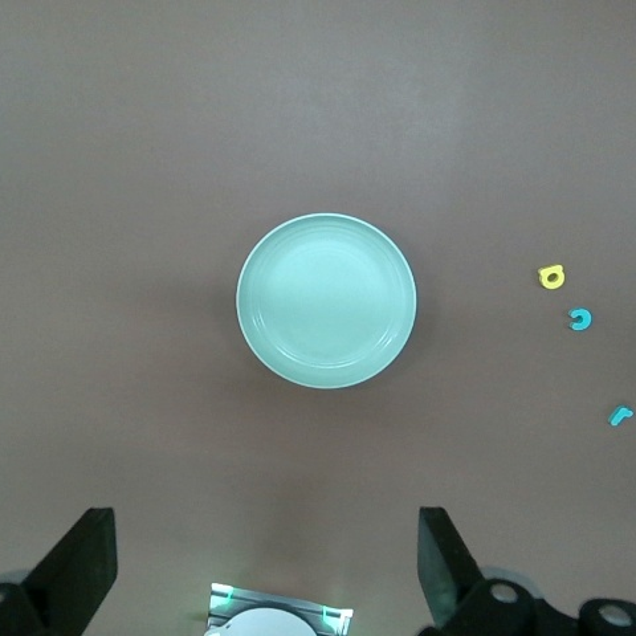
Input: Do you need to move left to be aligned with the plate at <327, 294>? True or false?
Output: False
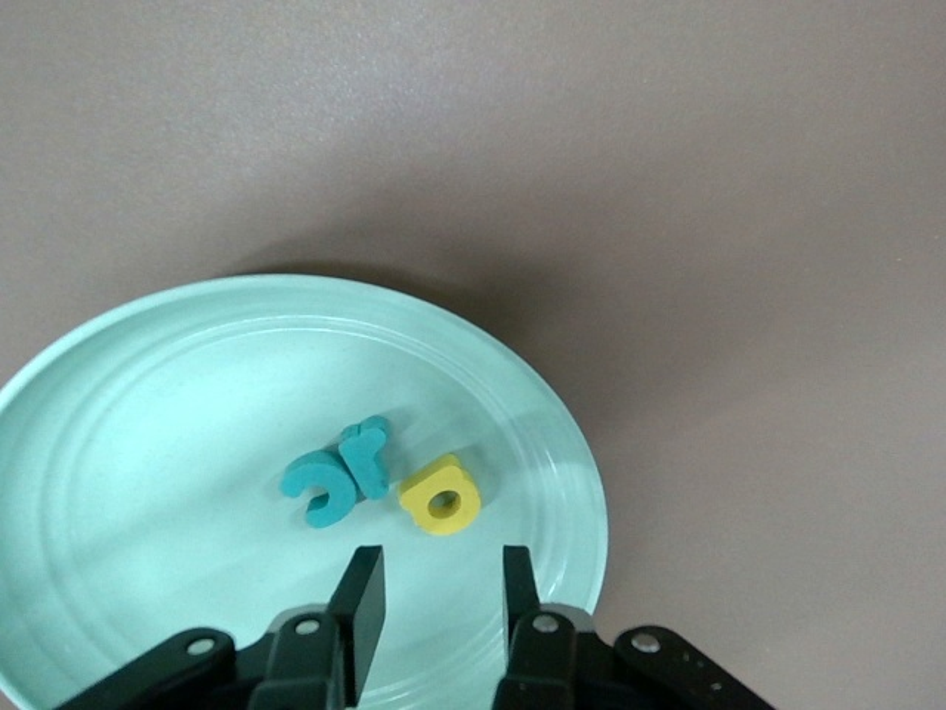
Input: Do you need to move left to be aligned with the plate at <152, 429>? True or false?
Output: True
